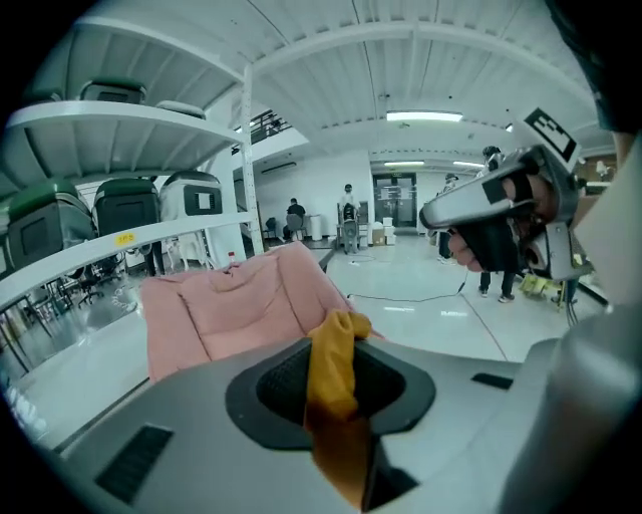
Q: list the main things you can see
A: Storage shelves with bins, a padded chair, a cloth, a hand-held device with a square marker, a few people and some ceiling lights.
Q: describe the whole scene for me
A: It's a fisheye view of a large, bright indoor workspace with a high ribbed ceiling. Shelves holding bins stand on the left, a padded seat and a draped cloth are up front, and a hand on the right holds a gripper-like device. A few people are in the background near a white wall and a doorway.
Q: Point (416, 131) vs point (274, 124), which is nearer the lens?
A: Point (416, 131)
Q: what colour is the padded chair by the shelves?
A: It's pink.
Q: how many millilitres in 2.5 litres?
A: 2.5 litres is 2500 millilitres.
